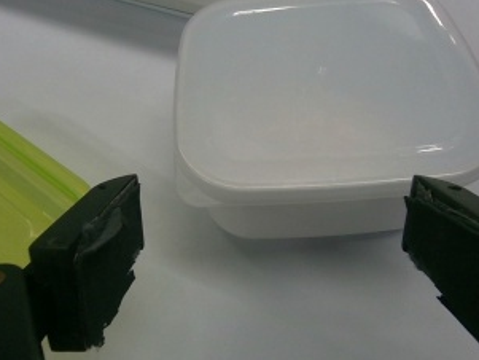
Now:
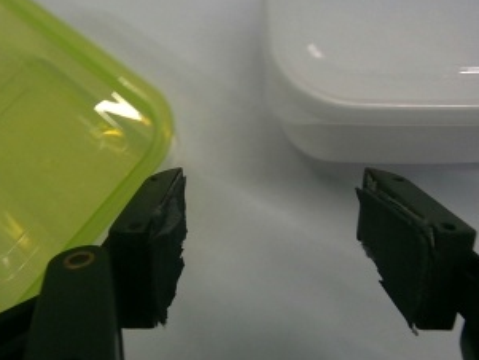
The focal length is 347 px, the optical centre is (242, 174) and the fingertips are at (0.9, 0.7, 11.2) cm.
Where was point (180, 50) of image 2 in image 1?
[118, 146]
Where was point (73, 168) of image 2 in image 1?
[7, 259]
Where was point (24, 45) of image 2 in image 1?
out of view
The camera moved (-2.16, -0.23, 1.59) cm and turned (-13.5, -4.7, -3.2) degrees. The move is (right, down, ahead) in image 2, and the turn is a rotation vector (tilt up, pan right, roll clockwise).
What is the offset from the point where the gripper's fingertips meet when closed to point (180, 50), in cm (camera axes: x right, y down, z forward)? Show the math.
In image 1: (118, 146)
Lens distortion: small
With the camera's turn undone = (118, 146) rotated by (13.5, 4.7, 3.2) degrees = (148, 56)
Disparity in x = 148 - 180 = -32 px
Pixels from centre = 148 - 242 = -94 px
Depth = (focal length * move right - pixels from centre * move ahead) / disparity = (347 * (-2.16) - (-94) * 1.59) / (-32) = (-749.52 - (-149.46)) / (-32) = -600.06 / (-32) = 18.8 cm
Right of the camera = (x - centre x) * depth / focal length = (180 - 242) * 18.8 / 347 = -3.4 cm
Down from the camera = (y - centre y) * depth / focal length = (50 - 174) * 18.8 / 347 = -6.7 cm
Offset = (right, down, depth) - fingertips = (-3.4, -6.7, 18.8) - (0.9, 0.7, 11.2) = (-4.3, -7.4, 7.6) cm
Between the fingers? no
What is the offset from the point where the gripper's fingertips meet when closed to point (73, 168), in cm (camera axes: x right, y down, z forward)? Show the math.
In image 1: (7, 259)
Lens distortion: small, but there's too little parallax to triangulate reliably
Estimated depth: about 18.3 cm
Right of the camera = (x - centre x) * depth / focal length = (73 - 242) * 18.3 / 347 = -8.9 cm
Down from the camera = (y - centre y) * depth / focal length = (168 - 174) * 18.3 / 347 = -0.3 cm
Offset = (right, down, depth) - fingertips = (-8.9, -0.3, 18.3) - (0.9, 0.7, 11.2) = (-9.8, -1.0, 7.1) cm
Between the fingers? no
